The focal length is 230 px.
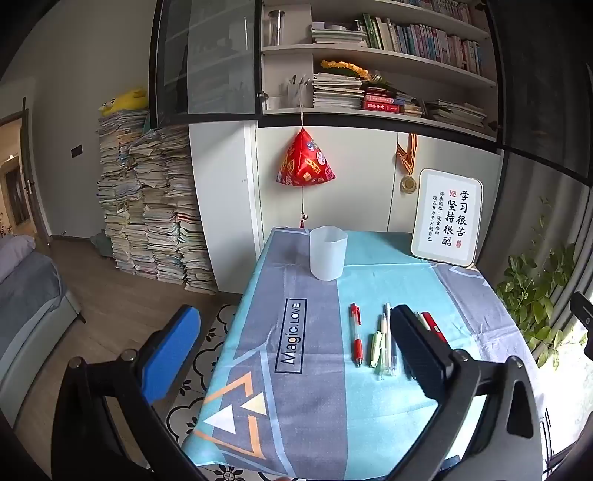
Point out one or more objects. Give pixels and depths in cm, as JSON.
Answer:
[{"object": "translucent white cup", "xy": [328, 256], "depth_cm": 44.1}, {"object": "red-and-white pen", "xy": [355, 335], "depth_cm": 34.4}, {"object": "red hanging ornament", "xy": [304, 160], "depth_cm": 66.0}]

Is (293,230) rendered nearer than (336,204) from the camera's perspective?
Yes

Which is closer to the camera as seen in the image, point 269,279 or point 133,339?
point 269,279

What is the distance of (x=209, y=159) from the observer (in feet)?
2.490

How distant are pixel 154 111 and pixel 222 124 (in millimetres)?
434

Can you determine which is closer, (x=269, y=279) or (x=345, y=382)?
(x=345, y=382)

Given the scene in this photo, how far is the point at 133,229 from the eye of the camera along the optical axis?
1.104 meters

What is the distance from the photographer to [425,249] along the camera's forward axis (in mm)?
523

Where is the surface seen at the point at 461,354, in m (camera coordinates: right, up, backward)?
(0.062, -0.043, -0.061)

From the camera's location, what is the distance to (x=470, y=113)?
664 millimetres

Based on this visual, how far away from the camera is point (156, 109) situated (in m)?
0.293

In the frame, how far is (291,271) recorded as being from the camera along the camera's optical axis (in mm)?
499

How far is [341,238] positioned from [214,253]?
0.687m

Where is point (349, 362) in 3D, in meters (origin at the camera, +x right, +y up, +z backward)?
(0.077, -0.179, -0.296)

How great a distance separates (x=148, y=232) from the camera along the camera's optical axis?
1093 mm

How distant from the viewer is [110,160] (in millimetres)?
900

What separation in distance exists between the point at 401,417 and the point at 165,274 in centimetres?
138.8

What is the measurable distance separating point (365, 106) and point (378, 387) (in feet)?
2.672
